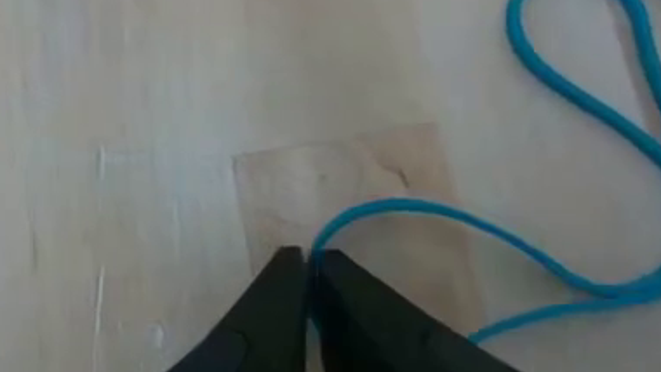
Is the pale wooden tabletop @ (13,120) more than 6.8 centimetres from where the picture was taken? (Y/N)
Y
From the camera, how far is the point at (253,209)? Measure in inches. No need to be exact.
Around 4 inches.
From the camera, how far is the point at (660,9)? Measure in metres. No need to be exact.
I'd say 0.12 metres.
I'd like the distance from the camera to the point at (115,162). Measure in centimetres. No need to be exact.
10 centimetres or so.
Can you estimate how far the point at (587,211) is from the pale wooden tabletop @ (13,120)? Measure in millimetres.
Around 112 millimetres.
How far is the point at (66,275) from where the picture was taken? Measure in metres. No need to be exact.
The camera is 0.10 metres from the point at (66,275).
